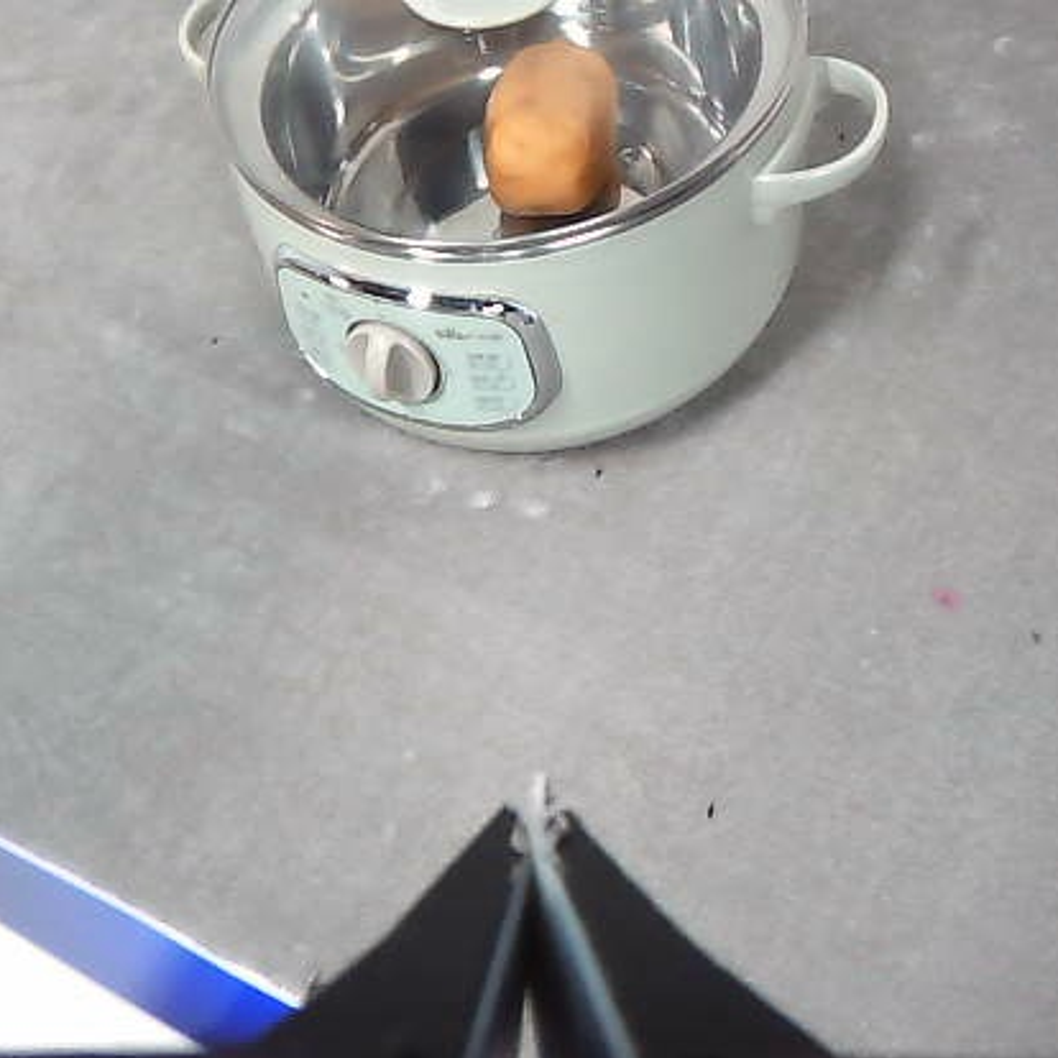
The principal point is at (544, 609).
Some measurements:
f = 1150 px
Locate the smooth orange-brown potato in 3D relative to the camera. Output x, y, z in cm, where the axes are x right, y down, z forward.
[0.5, -21.6, 49.1]
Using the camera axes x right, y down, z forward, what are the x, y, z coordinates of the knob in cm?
[-6.0, -9.7, 44.5]
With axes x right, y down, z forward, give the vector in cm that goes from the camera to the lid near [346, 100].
[-9.1, -23.4, 53.1]
